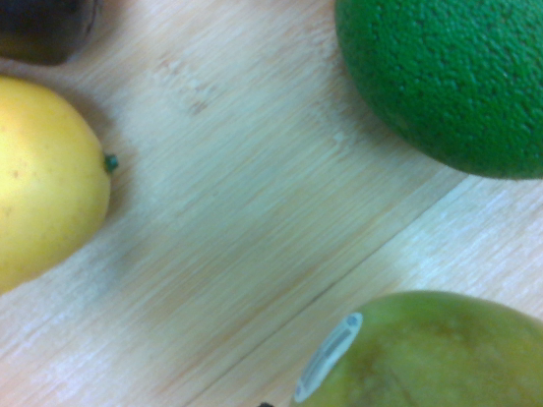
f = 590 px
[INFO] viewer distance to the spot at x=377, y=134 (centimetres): 17
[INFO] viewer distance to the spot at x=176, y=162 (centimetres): 17
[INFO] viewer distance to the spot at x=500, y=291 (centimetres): 18
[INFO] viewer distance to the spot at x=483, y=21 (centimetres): 12
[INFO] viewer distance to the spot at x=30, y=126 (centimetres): 14
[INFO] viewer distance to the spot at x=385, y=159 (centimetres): 18
